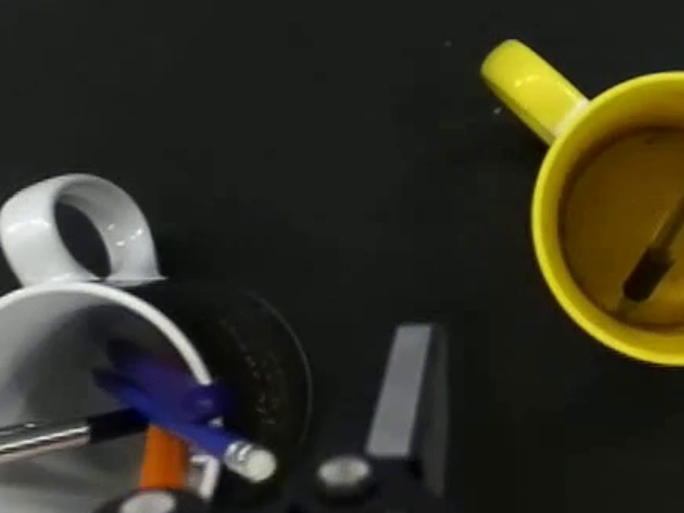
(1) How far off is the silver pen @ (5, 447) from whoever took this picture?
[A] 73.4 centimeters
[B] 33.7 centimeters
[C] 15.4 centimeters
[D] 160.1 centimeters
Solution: [B]
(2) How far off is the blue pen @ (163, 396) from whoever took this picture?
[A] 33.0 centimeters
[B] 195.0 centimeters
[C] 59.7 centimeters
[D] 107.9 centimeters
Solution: [A]
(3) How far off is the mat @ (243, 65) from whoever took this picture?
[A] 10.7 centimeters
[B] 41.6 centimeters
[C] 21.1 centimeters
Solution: [B]
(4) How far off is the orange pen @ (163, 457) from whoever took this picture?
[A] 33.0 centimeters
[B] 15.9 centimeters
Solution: [A]
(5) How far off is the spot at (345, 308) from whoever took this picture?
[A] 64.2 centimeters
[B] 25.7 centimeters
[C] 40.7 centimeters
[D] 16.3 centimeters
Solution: [C]
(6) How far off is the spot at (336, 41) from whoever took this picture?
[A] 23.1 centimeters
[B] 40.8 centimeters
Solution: [B]
